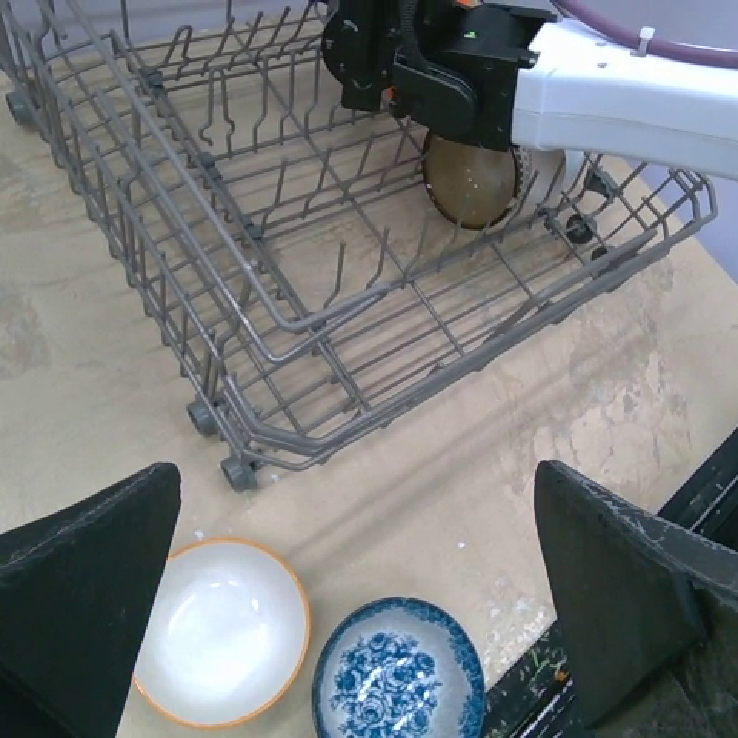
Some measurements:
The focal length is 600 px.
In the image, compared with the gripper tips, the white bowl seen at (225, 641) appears lower.
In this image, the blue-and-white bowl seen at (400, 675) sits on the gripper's right.
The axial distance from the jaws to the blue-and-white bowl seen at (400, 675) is 4.9 cm.
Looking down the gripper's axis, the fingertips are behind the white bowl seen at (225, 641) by 5.9 cm.
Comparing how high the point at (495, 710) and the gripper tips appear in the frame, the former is lower.
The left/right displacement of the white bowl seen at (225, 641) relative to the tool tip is 10.4 cm to the left.
